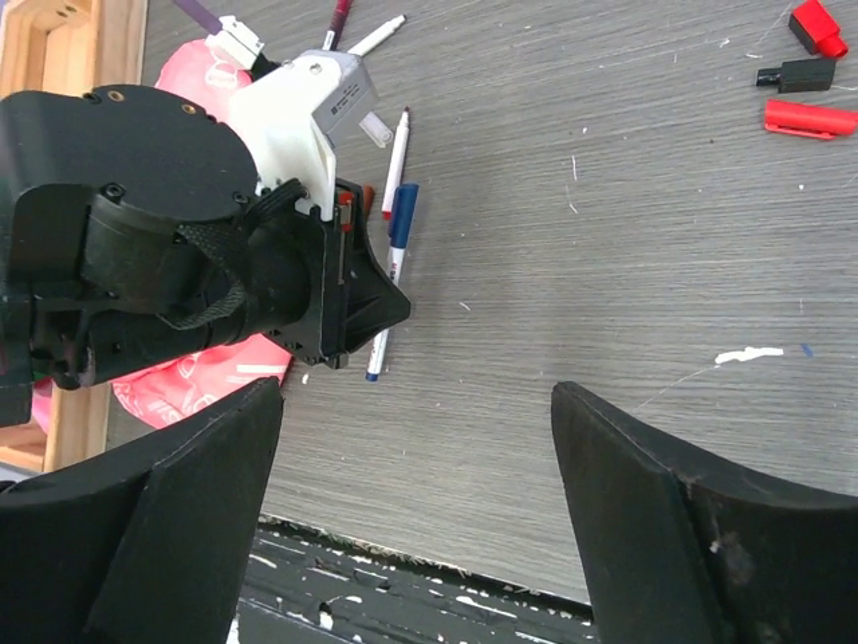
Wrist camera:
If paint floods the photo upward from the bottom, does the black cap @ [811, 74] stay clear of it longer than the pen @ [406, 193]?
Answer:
yes
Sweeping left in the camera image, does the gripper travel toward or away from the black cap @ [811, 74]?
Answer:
away from
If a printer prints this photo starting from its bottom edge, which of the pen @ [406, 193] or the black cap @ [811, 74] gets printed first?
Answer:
the pen
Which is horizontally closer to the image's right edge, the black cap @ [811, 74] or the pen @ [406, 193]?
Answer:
the black cap
